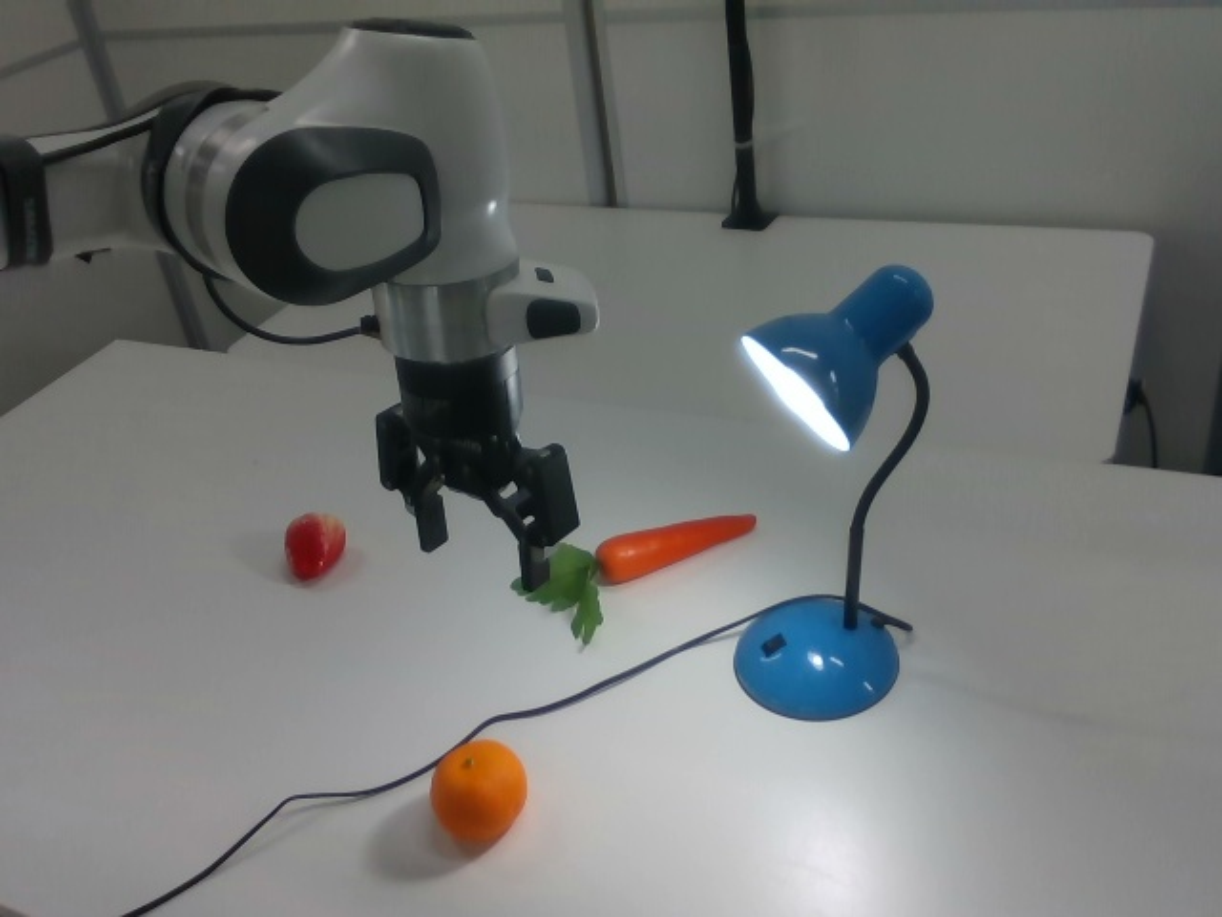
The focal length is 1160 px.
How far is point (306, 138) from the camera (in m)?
0.557
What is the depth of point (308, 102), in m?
0.570
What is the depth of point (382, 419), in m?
0.759
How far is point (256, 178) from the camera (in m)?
0.548
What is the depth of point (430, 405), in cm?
68.5
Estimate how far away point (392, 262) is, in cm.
59.7
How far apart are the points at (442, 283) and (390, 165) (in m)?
0.083
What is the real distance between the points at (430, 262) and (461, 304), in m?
0.029
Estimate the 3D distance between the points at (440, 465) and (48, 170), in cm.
27.4
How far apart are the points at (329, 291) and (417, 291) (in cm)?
6.8
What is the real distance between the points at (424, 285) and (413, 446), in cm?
17.2
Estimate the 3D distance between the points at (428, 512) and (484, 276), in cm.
20.6
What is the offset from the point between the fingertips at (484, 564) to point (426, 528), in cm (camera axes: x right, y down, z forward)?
-4.0, -2.4, 0.9
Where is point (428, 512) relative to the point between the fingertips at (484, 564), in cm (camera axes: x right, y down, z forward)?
-3.8, -3.5, 0.7
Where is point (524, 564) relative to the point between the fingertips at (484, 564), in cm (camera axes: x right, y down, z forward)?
3.0, -0.4, -4.3
